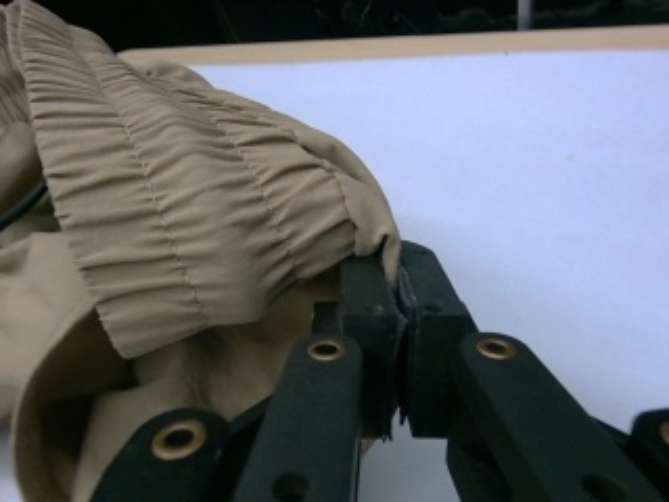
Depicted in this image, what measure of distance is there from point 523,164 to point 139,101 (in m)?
0.205

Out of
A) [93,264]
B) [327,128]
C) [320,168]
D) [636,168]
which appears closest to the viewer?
[93,264]

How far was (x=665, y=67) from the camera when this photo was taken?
27.7 cm

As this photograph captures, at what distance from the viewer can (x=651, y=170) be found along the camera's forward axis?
0.222m

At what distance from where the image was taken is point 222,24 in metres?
1.496

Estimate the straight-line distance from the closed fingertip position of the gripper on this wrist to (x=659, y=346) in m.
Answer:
0.122

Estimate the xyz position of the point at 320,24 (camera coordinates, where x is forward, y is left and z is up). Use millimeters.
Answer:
(1685, 50, 845)

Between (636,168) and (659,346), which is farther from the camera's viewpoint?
(636,168)

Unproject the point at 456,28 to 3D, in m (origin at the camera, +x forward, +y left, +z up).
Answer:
(1.929, -0.526, 0.956)

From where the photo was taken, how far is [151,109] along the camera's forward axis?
0.110 m

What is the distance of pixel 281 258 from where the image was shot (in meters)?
0.105

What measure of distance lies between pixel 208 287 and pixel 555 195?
19.4 centimetres

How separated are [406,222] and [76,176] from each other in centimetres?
17.4

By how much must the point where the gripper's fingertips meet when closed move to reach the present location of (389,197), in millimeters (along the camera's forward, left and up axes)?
(146, -20, 37)

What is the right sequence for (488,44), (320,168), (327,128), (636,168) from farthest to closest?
(488,44) → (327,128) → (636,168) → (320,168)

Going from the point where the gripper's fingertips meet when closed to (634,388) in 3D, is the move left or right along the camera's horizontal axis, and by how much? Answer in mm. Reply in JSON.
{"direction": "right", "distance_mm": 93}

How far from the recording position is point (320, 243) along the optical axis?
0.109m

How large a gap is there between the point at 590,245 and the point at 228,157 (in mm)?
170

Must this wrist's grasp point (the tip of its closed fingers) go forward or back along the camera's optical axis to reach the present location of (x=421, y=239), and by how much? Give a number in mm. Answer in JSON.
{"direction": "forward", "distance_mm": 118}

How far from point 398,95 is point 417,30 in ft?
5.561

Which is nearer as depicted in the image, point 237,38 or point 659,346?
point 659,346

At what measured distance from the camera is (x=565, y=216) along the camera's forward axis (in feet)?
0.708

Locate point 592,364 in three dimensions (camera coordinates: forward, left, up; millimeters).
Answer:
(164, -95, -42)

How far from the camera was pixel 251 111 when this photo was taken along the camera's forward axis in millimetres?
123

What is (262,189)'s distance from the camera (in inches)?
4.05

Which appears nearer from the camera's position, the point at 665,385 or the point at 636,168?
the point at 665,385

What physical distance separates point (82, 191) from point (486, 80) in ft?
0.981
